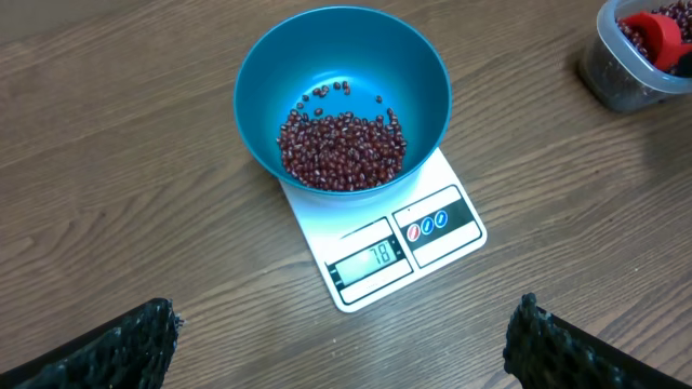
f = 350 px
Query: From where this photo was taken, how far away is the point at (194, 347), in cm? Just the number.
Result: 31
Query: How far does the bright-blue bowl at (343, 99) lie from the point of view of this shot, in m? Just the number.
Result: 0.34
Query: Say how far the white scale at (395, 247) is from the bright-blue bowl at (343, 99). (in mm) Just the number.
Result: 150
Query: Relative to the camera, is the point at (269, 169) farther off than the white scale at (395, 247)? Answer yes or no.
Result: no
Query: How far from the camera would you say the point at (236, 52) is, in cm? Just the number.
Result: 41
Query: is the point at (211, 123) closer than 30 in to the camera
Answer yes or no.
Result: yes
